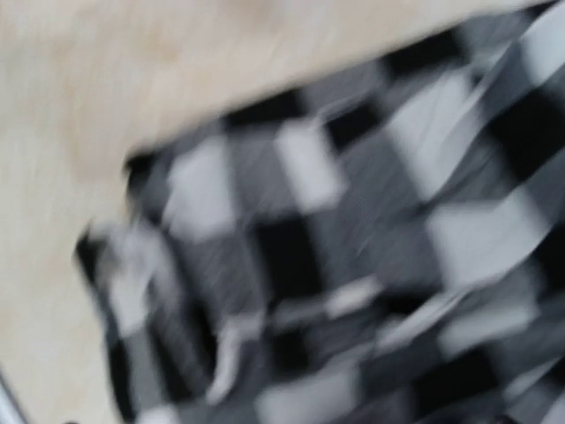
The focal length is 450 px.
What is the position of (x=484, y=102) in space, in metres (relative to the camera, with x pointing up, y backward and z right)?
(0.047, -0.179, 0.088)

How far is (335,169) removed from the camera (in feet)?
0.60

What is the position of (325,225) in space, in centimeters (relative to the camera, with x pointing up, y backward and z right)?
(-0.5, -17.8, 1.9)

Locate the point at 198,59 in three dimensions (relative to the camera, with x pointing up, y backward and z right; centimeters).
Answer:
(8.3, -23.5, -4.3)

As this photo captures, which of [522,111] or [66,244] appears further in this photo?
[66,244]

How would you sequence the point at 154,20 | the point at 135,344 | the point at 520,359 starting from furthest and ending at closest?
the point at 154,20 → the point at 135,344 → the point at 520,359

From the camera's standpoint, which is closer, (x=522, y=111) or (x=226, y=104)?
(x=522, y=111)

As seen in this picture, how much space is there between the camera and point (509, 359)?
0.501 feet

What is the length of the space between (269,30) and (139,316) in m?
0.16

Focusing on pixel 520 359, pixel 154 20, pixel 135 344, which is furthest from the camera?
pixel 154 20

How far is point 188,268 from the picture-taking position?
0.603 ft

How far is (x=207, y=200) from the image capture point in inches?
7.52

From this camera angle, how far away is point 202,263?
183mm

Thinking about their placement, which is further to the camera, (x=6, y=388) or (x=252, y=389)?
(x=6, y=388)

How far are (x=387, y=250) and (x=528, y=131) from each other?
80 millimetres

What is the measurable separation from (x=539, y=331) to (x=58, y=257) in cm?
22.5

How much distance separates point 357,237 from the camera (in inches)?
6.82

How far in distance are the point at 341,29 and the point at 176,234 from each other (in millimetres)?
133

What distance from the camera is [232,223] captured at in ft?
0.61

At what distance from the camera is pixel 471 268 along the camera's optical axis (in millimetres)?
161

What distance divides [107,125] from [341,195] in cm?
13.8

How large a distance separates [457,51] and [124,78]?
17.8 centimetres

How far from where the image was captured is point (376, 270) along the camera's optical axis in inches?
6.56
